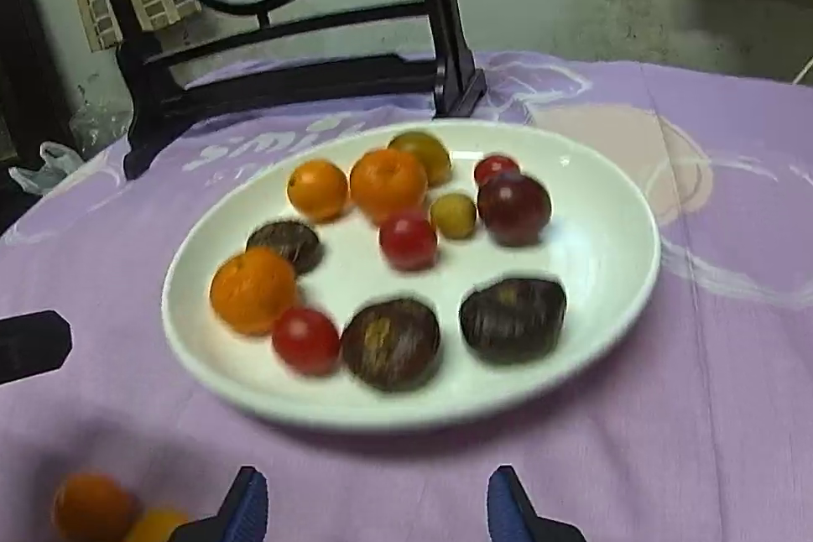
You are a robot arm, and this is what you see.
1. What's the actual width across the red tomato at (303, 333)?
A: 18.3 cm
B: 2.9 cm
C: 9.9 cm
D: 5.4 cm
B
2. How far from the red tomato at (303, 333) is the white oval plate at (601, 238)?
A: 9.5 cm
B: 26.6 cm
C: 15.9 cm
C
